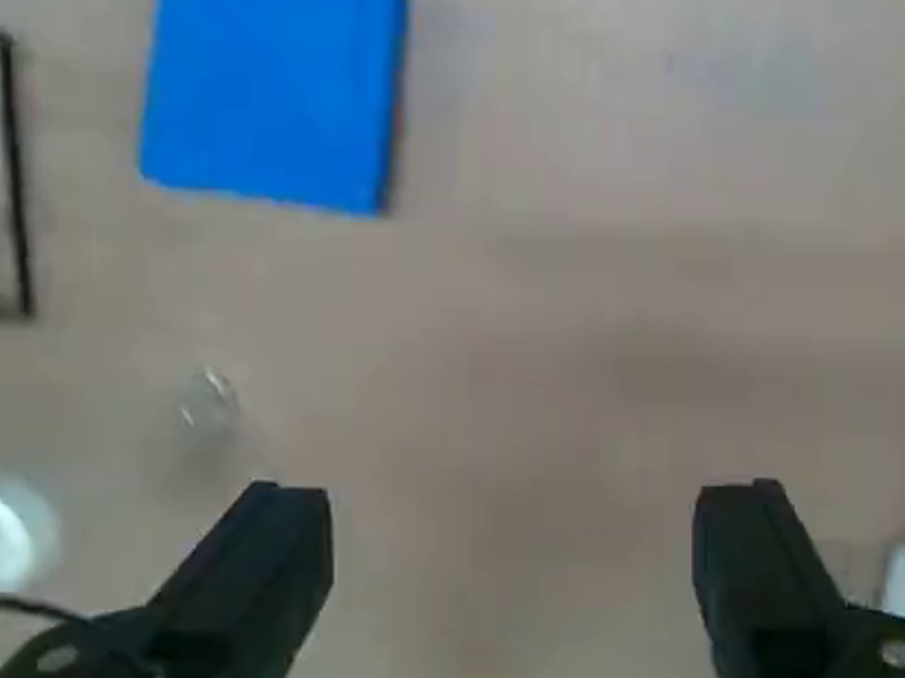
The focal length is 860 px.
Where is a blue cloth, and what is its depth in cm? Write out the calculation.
Location: (280, 36)
Edge pixels: (152, 48), (398, 84)
Size in the image = √((398 − 152)² + (84 − 48)²) = 249 px
Physical size ≈ 18.1 cm
Depth = focal length × physical size / size in the image = 860 × 18.1 / 249 = 62.5 cm
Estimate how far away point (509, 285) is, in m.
0.627
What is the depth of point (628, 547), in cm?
64.7
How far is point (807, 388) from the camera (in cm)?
61.1
